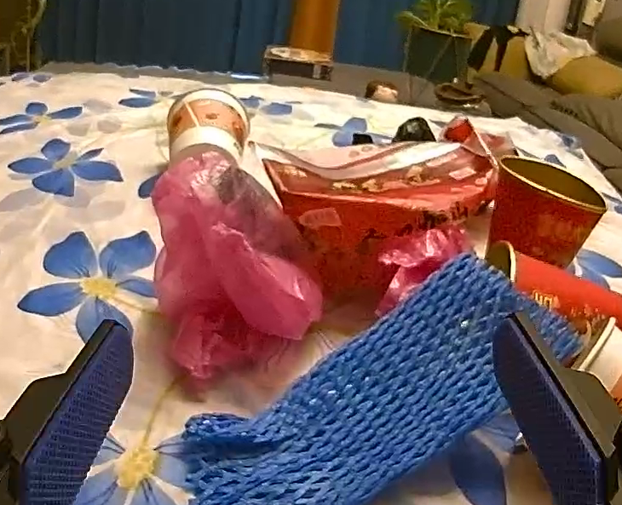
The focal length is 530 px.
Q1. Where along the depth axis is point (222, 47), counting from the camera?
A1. 306.5 centimeters.

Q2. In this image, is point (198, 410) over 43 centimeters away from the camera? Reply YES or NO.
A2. NO.

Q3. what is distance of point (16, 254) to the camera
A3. 28.6 centimeters.

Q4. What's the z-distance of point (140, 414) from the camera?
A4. 21.1 centimeters.

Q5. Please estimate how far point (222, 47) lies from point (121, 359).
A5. 327.6 centimeters.

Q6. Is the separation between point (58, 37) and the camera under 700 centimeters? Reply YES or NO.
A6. YES.

